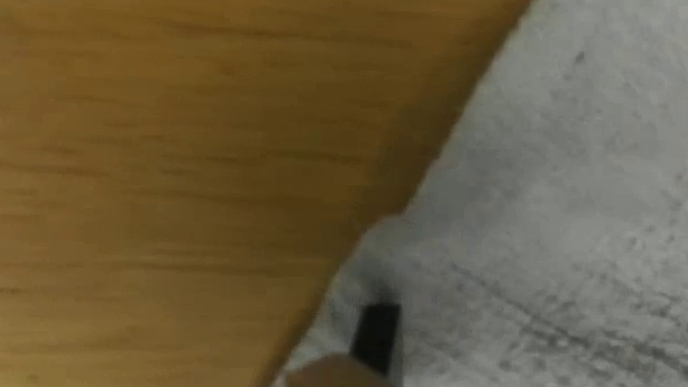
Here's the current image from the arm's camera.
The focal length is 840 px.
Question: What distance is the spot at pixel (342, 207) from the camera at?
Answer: 0.155 m

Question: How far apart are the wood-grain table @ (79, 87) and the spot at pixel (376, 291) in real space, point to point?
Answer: 0.063 m

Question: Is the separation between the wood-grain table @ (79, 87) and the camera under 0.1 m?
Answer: No

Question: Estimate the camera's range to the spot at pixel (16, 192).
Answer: 0.156 m

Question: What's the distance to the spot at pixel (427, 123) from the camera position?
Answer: 0.150 m

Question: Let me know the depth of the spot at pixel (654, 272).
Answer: 0.157 m

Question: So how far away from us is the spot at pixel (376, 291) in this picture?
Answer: 0.159 m

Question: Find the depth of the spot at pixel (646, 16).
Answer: 0.142 m

